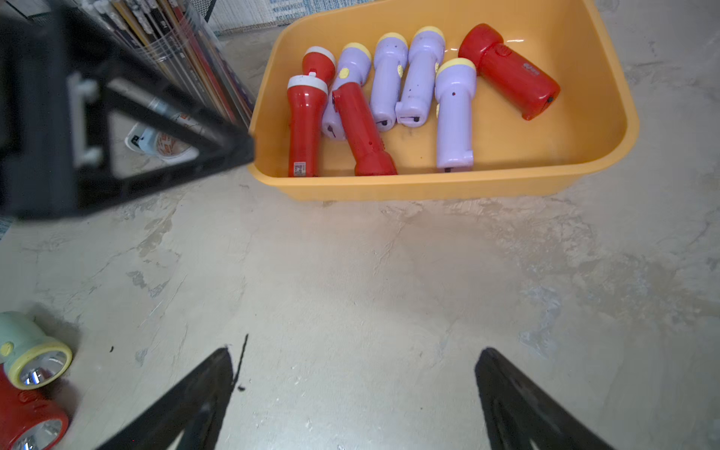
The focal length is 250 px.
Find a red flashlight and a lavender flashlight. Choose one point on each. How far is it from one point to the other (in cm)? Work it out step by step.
Red flashlight: at (513, 75), depth ≈ 28.2 cm
Lavender flashlight: at (456, 85), depth ≈ 28.6 cm
Gap across the image ≈ 6.3 cm
Depth gap = 28.6 - 28.2 = 0.4 cm
Distance = sqrt(gap across the image^2 + depth gap^2) = sqrt(6.3^2 + 0.4^2) = 6.3 cm
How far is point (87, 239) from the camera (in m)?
0.382
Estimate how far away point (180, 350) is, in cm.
28.7
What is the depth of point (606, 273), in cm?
22.9
